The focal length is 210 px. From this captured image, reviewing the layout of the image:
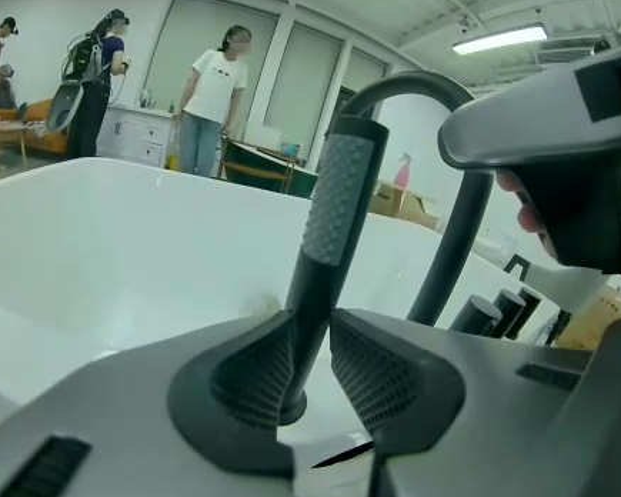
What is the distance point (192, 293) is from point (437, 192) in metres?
3.871

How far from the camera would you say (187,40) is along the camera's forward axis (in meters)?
1.721

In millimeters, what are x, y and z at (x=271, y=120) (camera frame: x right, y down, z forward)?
(-533, -1723, 2574)

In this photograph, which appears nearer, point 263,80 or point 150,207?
point 150,207

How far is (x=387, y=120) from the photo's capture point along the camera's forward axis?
2834 mm

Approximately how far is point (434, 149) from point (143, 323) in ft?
14.147

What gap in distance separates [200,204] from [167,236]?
6.22 inches

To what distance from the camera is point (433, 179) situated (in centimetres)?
340.9

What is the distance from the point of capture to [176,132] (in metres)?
2.011

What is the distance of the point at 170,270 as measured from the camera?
2.261 feet

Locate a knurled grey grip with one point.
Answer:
(343, 190)

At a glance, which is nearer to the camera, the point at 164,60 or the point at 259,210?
the point at 259,210

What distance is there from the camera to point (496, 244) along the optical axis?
2.183 metres

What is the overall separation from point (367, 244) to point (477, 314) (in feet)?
2.470

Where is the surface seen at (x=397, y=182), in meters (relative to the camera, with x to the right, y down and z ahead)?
(0.512, -0.377, 1.164)

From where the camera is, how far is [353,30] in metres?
2.105

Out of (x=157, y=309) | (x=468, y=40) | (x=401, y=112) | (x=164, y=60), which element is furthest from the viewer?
(x=401, y=112)

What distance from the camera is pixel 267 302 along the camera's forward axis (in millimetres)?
795
